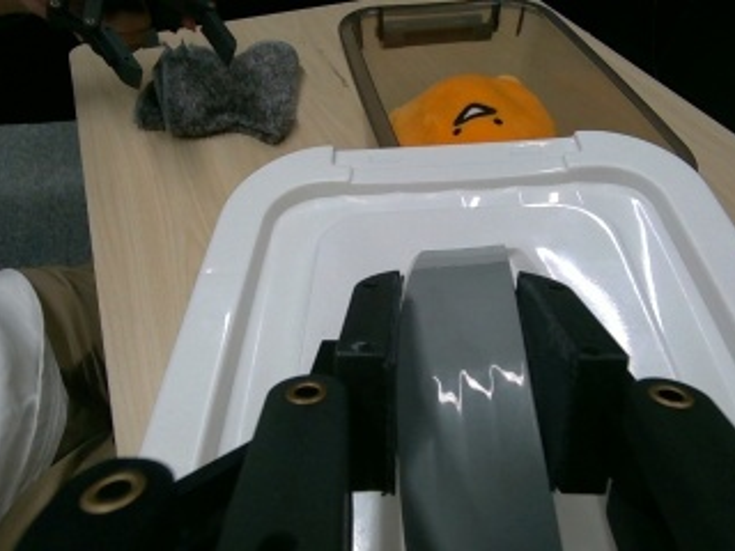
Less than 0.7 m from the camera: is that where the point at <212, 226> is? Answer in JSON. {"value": true}
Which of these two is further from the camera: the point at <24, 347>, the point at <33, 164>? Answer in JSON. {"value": "point at <33, 164>"}
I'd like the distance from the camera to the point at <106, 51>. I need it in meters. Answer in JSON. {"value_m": 0.383}
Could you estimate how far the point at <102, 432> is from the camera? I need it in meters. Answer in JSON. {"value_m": 0.447}
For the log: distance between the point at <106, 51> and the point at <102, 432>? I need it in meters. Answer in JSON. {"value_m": 0.310}
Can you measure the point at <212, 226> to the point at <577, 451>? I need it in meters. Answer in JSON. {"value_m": 0.378}
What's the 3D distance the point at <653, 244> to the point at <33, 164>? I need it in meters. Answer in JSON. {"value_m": 1.742}
